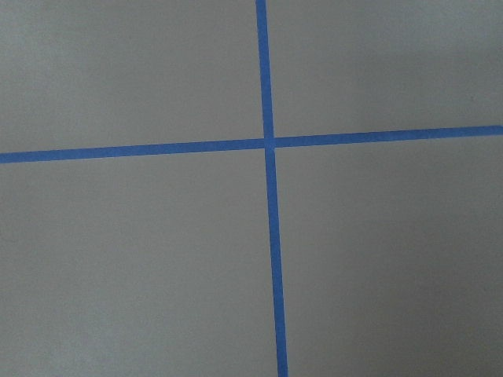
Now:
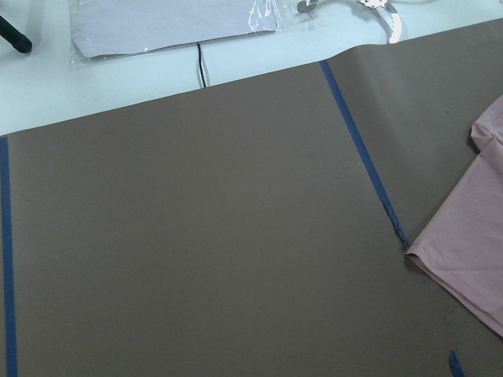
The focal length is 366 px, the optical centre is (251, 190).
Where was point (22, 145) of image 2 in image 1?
out of view
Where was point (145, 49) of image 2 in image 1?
out of view
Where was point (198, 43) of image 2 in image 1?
out of view
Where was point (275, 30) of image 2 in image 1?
out of view
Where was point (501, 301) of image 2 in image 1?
out of view
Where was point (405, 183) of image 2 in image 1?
out of view
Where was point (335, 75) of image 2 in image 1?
out of view
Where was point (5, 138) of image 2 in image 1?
out of view
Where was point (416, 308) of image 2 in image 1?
out of view
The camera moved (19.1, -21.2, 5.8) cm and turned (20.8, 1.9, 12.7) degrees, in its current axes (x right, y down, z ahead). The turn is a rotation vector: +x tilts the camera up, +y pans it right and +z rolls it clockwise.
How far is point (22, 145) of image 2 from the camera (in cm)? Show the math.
In image 1: out of view, so can't triangulate
Depth ≈ 42.8 cm
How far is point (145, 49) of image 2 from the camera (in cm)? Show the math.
In image 1: out of view, so can't triangulate
Depth ≈ 60.3 cm
